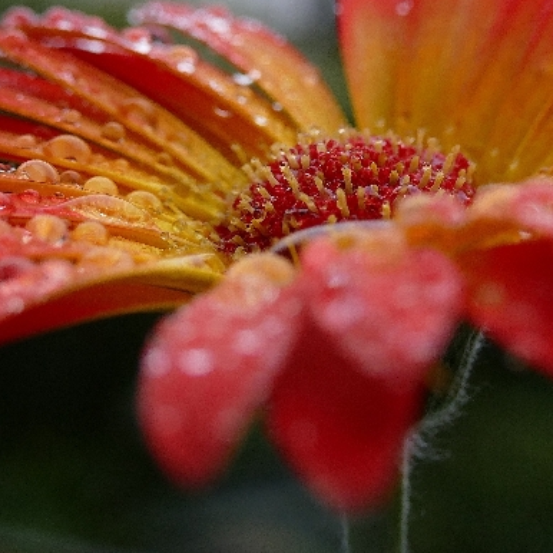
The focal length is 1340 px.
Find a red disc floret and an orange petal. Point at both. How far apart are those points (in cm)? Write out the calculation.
Red disc floret: pixel (335, 186), depth ≈ 8.1 cm
Orange petal: pixel (462, 0), depth ≈ 8.5 cm
Offset in the image plane ≈ 1.4 cm
Depth offset = 8.5 − 8.1 = 0.4 cm
Total distance = √(offset in the image plane² + depth offset²) = √(1.4² + 0.4²) = 1.5 cm
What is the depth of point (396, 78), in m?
0.091
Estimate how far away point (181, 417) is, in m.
0.043
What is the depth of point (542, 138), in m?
0.082
